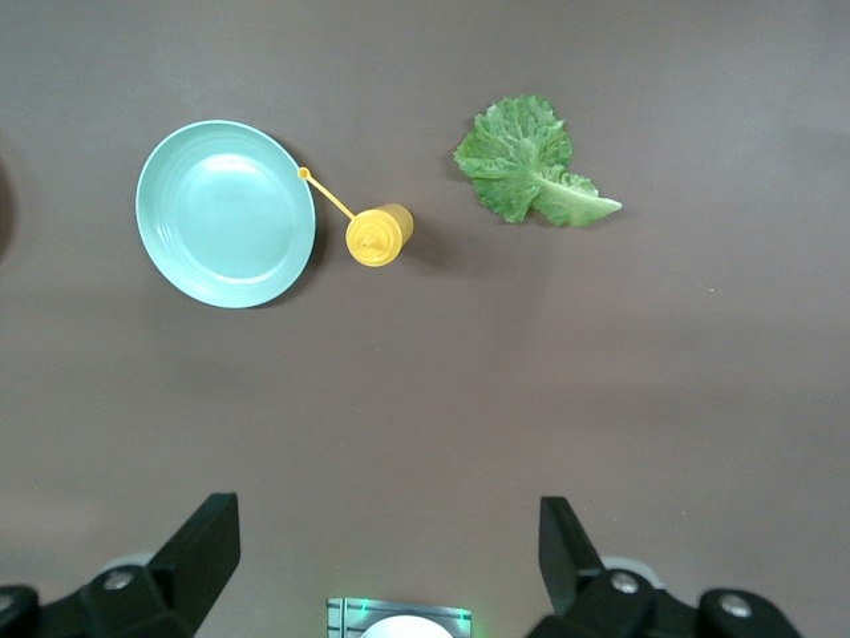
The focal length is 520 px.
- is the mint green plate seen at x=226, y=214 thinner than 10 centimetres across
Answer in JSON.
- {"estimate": false}
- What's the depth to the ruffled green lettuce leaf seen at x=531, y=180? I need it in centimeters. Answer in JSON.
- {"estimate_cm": 52.7}
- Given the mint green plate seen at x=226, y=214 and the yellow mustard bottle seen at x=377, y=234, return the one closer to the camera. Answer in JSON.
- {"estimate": "yellow mustard bottle"}
